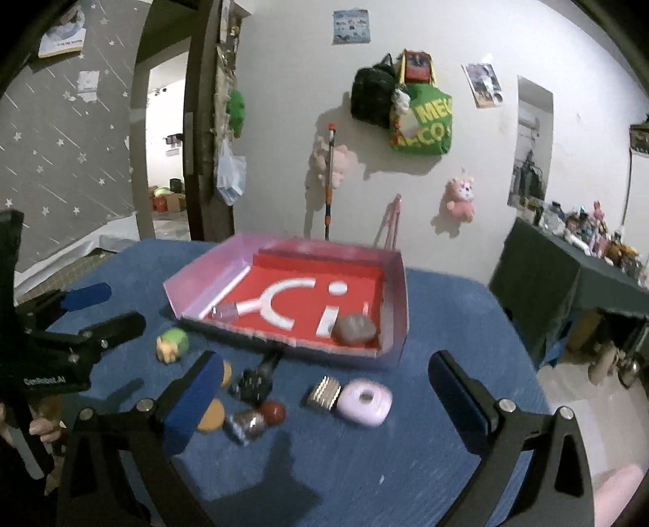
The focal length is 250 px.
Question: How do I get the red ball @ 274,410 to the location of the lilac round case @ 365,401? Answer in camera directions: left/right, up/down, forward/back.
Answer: right: 0.085 m, up: 0.005 m, forward: 0.011 m

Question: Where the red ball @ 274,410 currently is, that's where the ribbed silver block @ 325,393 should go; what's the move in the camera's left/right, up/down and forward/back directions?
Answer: left: 0.047 m, down: 0.010 m, back: 0.020 m

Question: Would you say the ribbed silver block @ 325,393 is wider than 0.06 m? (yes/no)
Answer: no

